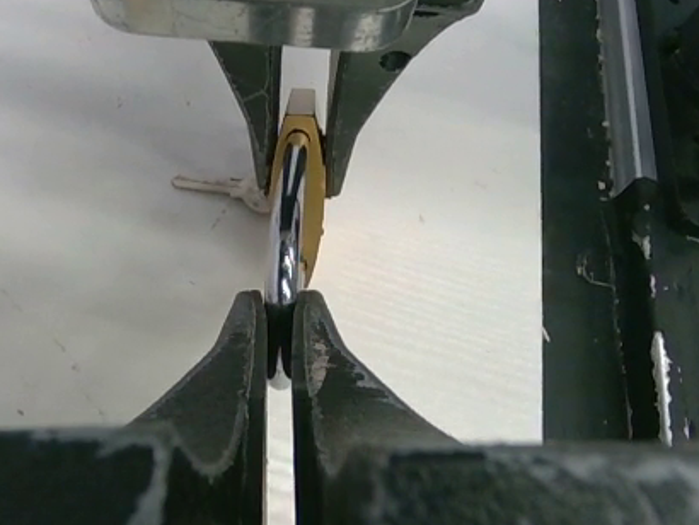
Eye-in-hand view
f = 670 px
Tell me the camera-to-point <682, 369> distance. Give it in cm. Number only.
26.8
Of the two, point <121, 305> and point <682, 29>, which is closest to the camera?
point <121, 305>
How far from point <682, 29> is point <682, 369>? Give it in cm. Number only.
17.2
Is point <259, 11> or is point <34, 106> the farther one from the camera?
point <34, 106>
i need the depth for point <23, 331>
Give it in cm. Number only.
21.1
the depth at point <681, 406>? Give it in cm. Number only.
26.1
